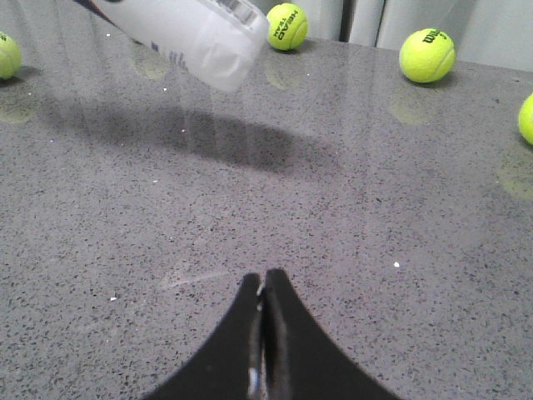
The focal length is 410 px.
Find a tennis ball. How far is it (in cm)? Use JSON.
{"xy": [428, 50], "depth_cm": 50.7}
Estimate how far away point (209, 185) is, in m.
0.388
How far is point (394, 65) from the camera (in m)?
0.591
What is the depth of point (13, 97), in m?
0.526
